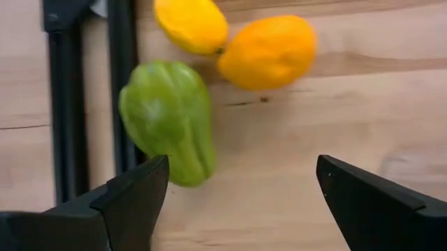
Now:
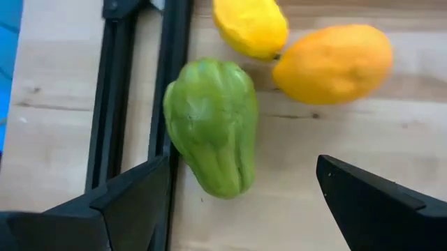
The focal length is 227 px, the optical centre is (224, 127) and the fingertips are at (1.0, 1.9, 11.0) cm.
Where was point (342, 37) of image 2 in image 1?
[272, 28]
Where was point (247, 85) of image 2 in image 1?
[195, 81]
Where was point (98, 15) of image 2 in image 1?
[37, 27]
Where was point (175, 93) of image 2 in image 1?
[129, 97]
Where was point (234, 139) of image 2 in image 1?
[190, 131]
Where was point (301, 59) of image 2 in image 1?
[239, 52]
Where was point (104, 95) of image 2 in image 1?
[60, 108]
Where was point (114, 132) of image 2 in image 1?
[76, 143]
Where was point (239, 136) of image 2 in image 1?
[194, 128]
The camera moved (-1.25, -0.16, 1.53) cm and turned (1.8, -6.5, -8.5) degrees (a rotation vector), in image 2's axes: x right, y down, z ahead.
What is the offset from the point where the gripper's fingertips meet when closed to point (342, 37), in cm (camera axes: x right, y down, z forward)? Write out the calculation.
In image 1: (272, 28)
Lens distortion: small
Corrected for the turn = (272, 28) rotated by (-1.8, 6.5, 8.5) degrees = (313, 43)
Disparity in x = 313 - 342 = -29 px
Pixels from centre = 313 - 224 = 89 px
Depth = (focal length * move right - pixels from centre * move ahead) / disparity = (227 * (-1.25) - 89 * 1.53) / (-29) = (-283.75 - 136.17) / (-29) = -419.92 / (-29) = 14.5 cm
Right of the camera = (x - centre x) * depth / focal length = (342 - 224) * 14.5 / 227 = 7.5 cm
Down from the camera = (y - centre y) * depth / focal length = (37 - 127) * 14.5 / 227 = -5.7 cm
From the fingertips = (right, down, depth) - fingertips = (7.5, -5.7, 14.5) - (1.0, 1.9, 11.0) = (6.5, -7.6, 3.5) cm
Between the fingers? no
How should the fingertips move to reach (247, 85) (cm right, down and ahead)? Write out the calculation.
In image 1: (195, 81)
Lens distortion: small
Corrected for the turn = (195, 81) rotated by (-1.8, 6.5, 8.5) degrees = (227, 87)
Disparity in x = 227 - 247 = -20 px
Pixels from centre = 227 - 224 = 3 px
Depth = (focal length * move right - pixels from centre * move ahead) / disparity = (227 * (-1.25) - 3 * 1.53) / (-20) = (-283.75 - 4.59) / (-20) = -288.34 / (-20) = 14.4 cm
Right of the camera = (x - centre x) * depth / focal length = (247 - 224) * 14.4 / 227 = 1.5 cm
Down from the camera = (y - centre y) * depth / focal length = (85 - 127) * 14.4 / 227 = -2.7 cm
From the fingertips = (right, down, depth) - fingertips = (1.5, -2.7, 14.4) - (1.0, 1.9, 11.0) = (0.5, -4.6, 3.4) cm
Between the fingers? no
